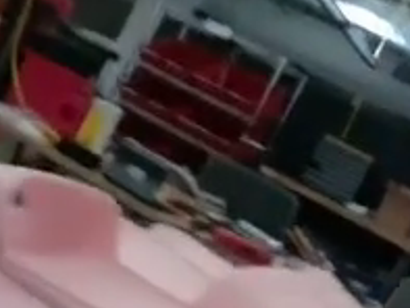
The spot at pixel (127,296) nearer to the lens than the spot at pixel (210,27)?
Yes
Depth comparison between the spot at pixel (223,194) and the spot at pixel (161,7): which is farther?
The spot at pixel (161,7)
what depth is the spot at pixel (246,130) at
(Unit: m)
4.92 meters
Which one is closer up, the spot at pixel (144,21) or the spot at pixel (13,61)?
The spot at pixel (13,61)
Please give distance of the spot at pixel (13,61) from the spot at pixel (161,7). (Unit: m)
2.40 meters
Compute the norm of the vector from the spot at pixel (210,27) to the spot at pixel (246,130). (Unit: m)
0.81 meters
